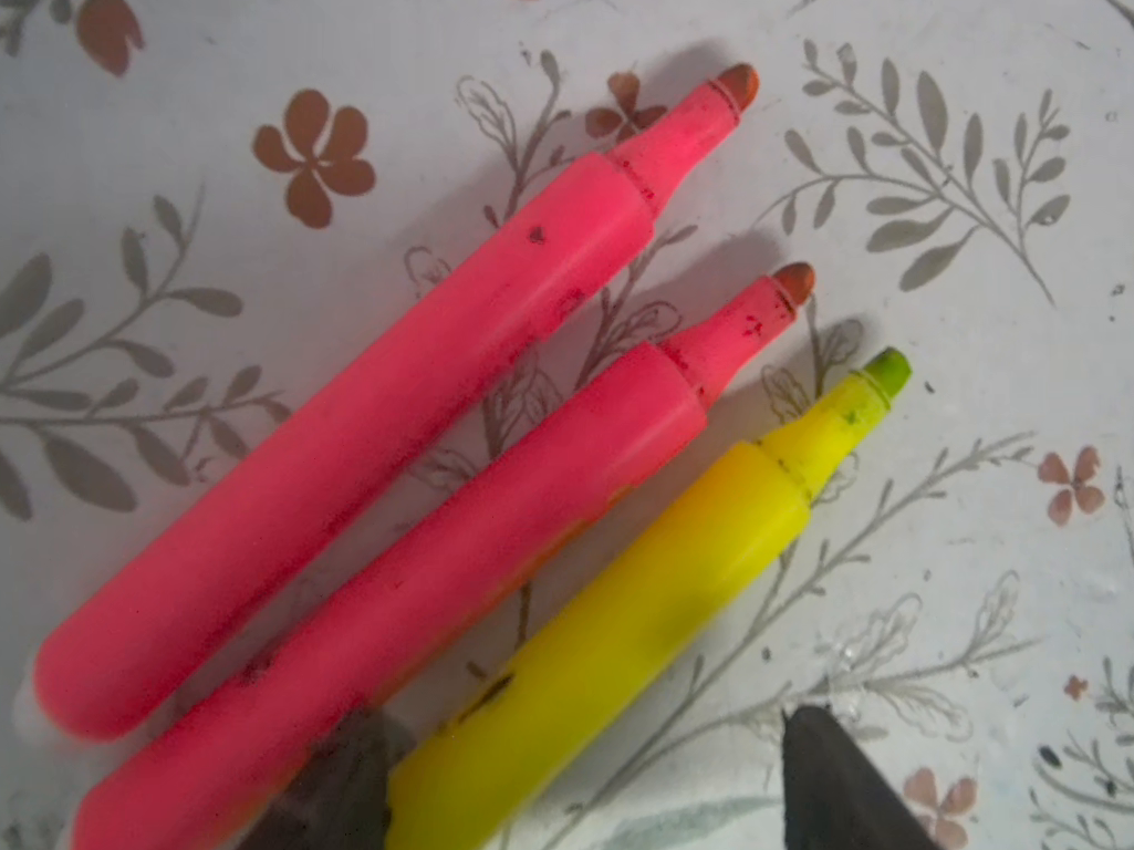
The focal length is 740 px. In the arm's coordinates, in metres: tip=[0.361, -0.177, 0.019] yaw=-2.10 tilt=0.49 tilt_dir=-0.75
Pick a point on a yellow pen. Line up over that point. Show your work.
Yellow pen: pixel (630, 589)
Spot straight below the gripper: (582, 732)
Error right in the picture ≈ 0.007 m
Error up in the picture ≈ 0.017 m
Picture right, in the arm's axes = (cos(yaw), sin(yaw)) = (cos(-2.10), sin(-2.10)) = (-0.505, -0.863)
Picture up, in the arm's axes = (-sin(yaw), cos(yaw)) = (0.863, -0.505)
Move = error right * picture right + error up * picture up = 0.007 * (-0.505, -0.863) + 0.017 * (0.863, -0.505) = (0.011, -0.015) m
Goal = tip + move = (0.361, -0.177) + (0.011, -0.015) = (0.372, -0.192) m
Length of the move = sqrt(0.011^2 + (-0.015)^2) = 0.019 m
Already lined up (within 0.02 m)? 0.019 < 0.02, so yes
